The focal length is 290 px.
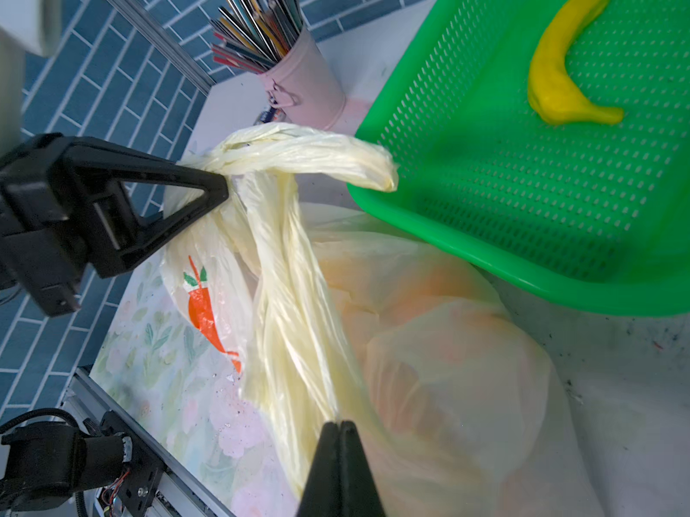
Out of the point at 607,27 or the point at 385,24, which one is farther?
the point at 385,24

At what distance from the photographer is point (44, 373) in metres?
0.57

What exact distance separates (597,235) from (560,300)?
0.415 feet

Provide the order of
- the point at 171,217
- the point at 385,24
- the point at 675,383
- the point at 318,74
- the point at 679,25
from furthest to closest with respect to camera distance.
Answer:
1. the point at 385,24
2. the point at 318,74
3. the point at 679,25
4. the point at 675,383
5. the point at 171,217

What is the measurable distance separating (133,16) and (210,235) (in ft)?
2.56

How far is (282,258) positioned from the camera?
135 millimetres

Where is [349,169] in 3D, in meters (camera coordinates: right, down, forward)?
(0.002, -0.039, 0.139)

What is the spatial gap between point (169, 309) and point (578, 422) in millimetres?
581

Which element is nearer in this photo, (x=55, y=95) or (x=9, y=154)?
(x=9, y=154)

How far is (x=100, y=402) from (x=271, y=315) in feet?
2.06

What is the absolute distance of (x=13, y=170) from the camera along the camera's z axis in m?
0.11

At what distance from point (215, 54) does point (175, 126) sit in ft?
1.61

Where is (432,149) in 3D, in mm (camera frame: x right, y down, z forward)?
(98, -115, 338)

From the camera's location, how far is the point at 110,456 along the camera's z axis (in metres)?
0.39

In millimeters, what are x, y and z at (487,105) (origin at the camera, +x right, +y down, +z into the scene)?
(159, -160, 339)

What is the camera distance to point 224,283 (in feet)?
0.58

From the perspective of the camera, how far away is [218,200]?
17.6 cm

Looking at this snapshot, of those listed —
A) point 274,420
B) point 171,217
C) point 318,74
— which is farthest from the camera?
point 318,74

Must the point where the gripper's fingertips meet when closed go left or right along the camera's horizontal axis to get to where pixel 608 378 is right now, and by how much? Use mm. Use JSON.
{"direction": "right", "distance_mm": 197}

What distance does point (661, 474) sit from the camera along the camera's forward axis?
0.19 meters

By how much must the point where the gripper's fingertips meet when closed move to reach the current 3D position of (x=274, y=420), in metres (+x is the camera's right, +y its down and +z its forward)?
(-0.026, 0.012, 0.030)

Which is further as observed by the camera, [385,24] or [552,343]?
[385,24]

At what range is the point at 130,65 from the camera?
0.67m

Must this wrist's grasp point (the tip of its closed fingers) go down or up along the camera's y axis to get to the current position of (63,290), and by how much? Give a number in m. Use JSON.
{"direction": "up", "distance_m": 0.040}

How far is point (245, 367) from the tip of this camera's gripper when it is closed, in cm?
7.4

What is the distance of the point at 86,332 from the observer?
2.047 feet

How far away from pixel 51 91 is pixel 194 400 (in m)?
0.63
